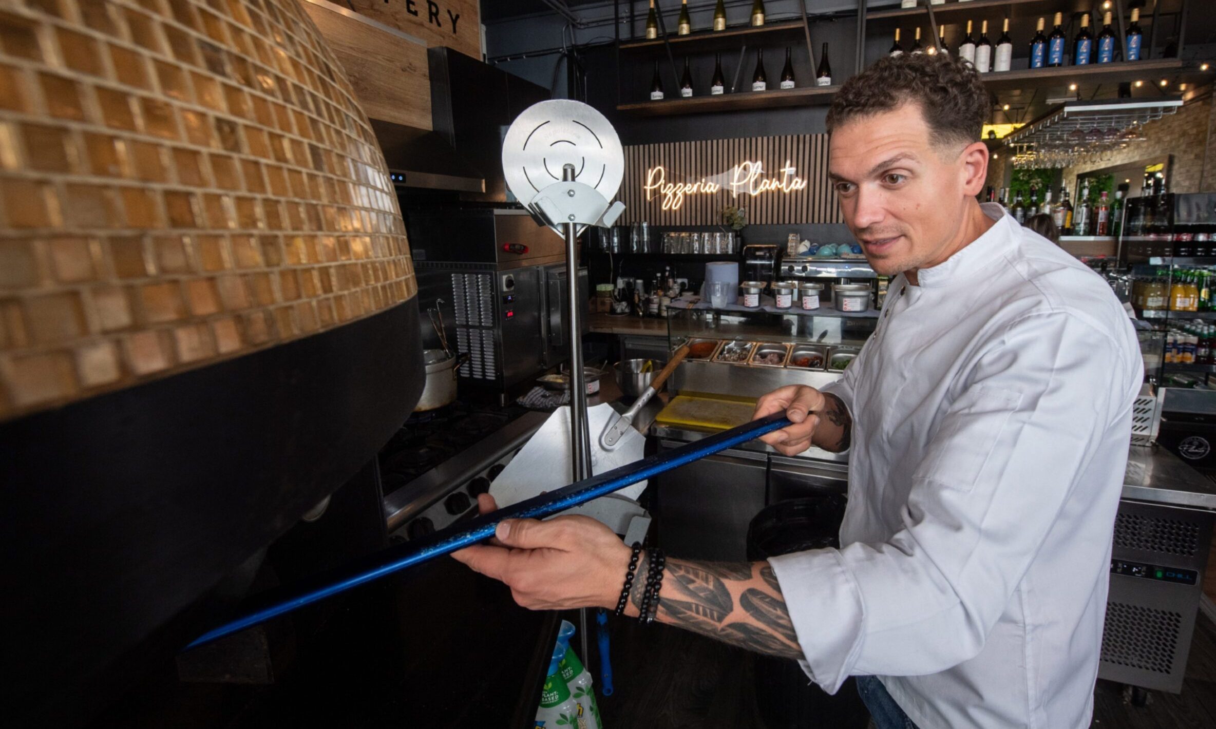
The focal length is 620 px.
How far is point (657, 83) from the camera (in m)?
5.828
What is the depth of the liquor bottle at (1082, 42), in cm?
454.7
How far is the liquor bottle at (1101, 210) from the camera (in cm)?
503.9
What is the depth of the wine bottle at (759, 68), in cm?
554.3
